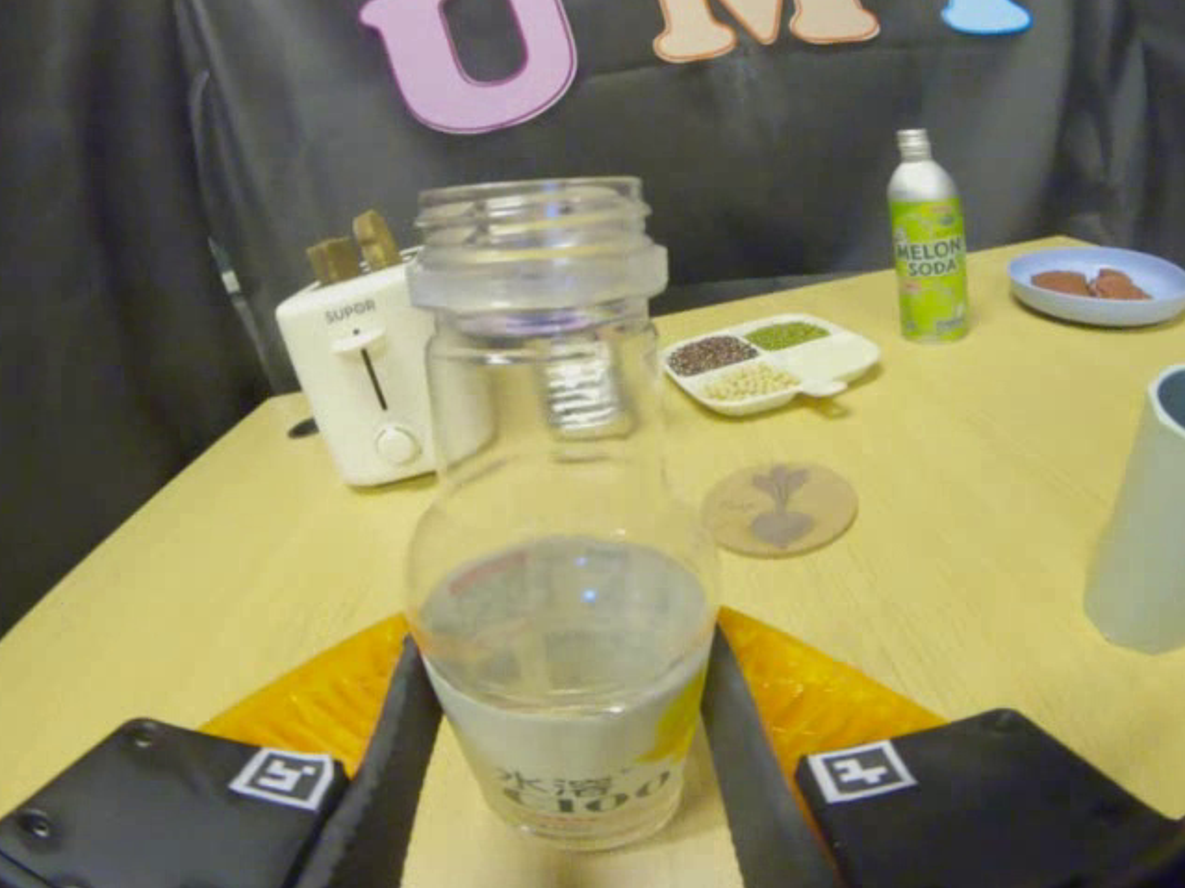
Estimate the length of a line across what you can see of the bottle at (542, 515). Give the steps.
Physical size ≈ 4.9 cm
Edge pixels: (423, 515), (694, 515)
Apparent size = 694 - 423 = 271 px
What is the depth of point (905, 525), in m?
0.26
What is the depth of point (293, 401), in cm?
71.9
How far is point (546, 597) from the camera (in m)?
0.09
